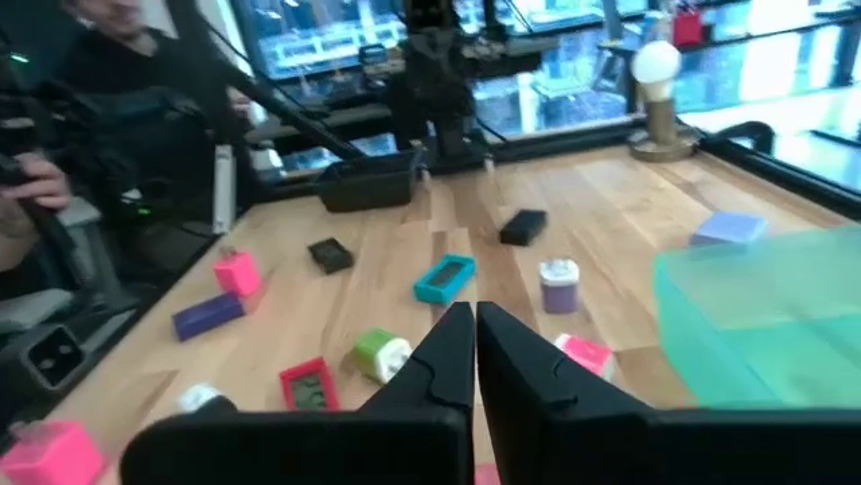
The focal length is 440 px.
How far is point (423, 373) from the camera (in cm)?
6.8
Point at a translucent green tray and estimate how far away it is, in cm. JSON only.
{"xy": [758, 301], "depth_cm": 30.3}
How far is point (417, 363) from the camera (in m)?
0.072
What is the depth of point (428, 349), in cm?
7.7
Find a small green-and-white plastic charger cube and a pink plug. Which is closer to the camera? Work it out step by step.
Small green-and-white plastic charger cube: at (381, 350), depth ≈ 31.3 cm
Pink plug: at (237, 275), depth ≈ 46.5 cm
Comparison: 31.3 < 46.5
Closer: small green-and-white plastic charger cube
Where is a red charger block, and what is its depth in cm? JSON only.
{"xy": [55, 457], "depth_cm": 26.8}
